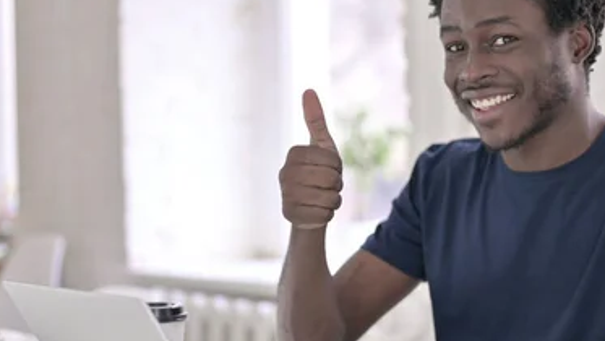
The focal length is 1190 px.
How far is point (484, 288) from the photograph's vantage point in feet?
5.34

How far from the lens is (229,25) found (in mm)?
3307

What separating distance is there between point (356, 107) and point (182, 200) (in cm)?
59

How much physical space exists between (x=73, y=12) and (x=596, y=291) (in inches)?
86.8

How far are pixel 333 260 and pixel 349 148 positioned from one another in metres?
0.33

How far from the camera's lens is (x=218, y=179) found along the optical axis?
3.31 metres

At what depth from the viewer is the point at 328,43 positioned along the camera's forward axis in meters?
3.20

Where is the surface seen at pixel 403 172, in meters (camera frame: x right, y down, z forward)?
(0.25, 0.01, 2.93)

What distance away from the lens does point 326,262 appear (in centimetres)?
173

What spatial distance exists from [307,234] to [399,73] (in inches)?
51.7

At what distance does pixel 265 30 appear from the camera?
329 cm

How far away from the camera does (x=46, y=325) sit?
1.25 metres

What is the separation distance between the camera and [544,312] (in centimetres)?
157

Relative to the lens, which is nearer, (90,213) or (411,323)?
(411,323)

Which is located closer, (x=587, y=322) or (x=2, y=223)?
(x=587, y=322)

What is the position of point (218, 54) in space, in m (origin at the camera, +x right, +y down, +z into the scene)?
(-0.23, -0.32, 3.29)

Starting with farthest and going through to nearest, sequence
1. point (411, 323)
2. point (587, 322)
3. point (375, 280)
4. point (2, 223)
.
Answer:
point (2, 223), point (411, 323), point (375, 280), point (587, 322)

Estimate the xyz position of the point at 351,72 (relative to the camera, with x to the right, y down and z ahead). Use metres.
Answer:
(0.12, -0.25, 3.02)

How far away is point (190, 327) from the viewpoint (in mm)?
2922

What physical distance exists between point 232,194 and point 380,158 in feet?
1.79

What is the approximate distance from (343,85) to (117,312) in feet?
6.61

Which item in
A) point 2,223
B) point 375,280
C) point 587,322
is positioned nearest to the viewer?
point 587,322

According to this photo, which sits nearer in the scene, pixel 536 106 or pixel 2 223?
pixel 536 106
